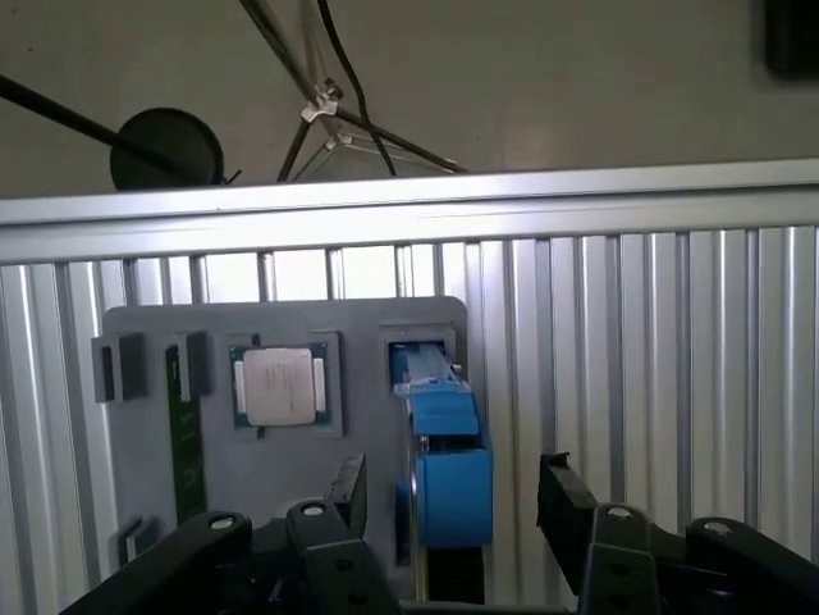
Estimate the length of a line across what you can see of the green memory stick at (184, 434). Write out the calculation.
Actual size ~ 1.7 cm
Opposite edges: (171, 435), (202, 433)
Size in pixels = sqrt((202 - 171)**2 + (435 - 433)**2) = 31 px
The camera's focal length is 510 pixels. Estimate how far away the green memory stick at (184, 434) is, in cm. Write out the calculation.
Distance = focal length * actual size / size in pixels = 510 * 1.7 / 31 = 28.0 cm
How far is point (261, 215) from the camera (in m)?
0.285
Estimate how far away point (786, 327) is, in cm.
28.9
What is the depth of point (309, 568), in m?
0.088
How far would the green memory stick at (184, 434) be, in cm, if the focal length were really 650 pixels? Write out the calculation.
Distance = focal length * actual size / size in pixels = 650 * 1.7 / 31 = 35.6 cm
